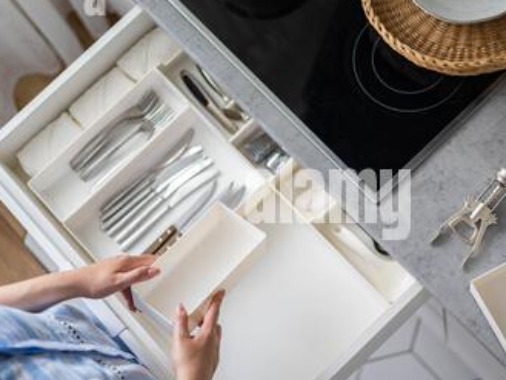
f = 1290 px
Bigger in real life: the white cutlery tray at (143, 163) or the small white box at (200, 266)?
=> The white cutlery tray
How long does the knife at (157, 200) measure from end to end?
=> 0.21 m
Determine the length of the white storage box with utensils at (83, 188).
=> 0.29 m
How wide is the small white box at (200, 266) where the fingers would close on it?
=> 0.10 m
